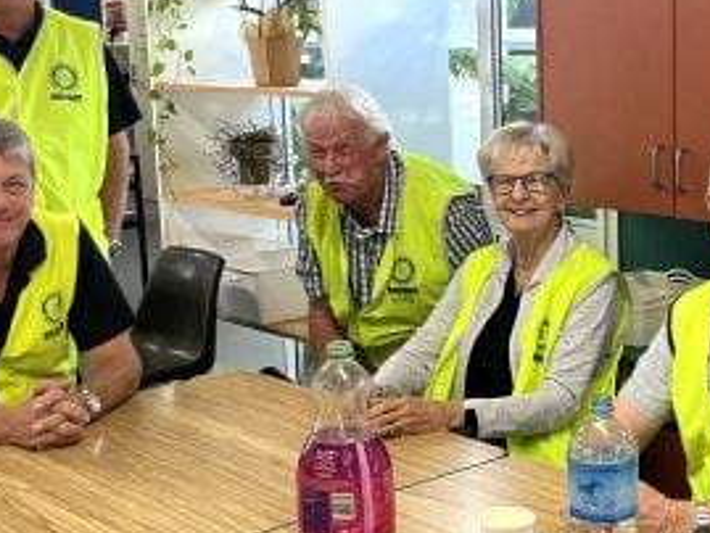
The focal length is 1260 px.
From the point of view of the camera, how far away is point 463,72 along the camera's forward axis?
4.43 m

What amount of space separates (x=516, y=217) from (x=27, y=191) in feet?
3.08

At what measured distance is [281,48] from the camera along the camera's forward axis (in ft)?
14.5

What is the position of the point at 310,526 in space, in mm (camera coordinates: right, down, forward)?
(-60, 374, 1877)

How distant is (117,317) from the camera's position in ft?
8.92

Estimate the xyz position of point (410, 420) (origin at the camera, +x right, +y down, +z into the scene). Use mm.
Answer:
(106, 287, 2382)

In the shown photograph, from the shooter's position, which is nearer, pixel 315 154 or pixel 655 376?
pixel 655 376

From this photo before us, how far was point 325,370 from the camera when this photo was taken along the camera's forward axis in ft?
6.64

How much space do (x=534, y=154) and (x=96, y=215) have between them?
1522 millimetres

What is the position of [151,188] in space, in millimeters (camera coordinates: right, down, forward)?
(-1479, -586, 9646)

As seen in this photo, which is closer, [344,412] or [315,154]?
[344,412]

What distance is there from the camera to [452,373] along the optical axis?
2.69 m

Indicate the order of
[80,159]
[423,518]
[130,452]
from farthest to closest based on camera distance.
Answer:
1. [80,159]
2. [130,452]
3. [423,518]

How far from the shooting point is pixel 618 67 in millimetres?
3041

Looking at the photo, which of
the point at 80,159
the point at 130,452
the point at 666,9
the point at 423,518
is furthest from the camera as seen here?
the point at 80,159

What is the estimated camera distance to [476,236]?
3012 millimetres

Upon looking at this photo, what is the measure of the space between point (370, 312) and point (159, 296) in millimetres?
891

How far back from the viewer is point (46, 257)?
2630mm

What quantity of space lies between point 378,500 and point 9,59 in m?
2.00

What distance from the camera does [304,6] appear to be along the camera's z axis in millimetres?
4269

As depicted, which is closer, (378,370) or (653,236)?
(378,370)

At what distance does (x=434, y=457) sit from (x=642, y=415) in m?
0.38

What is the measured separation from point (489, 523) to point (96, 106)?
2202 millimetres
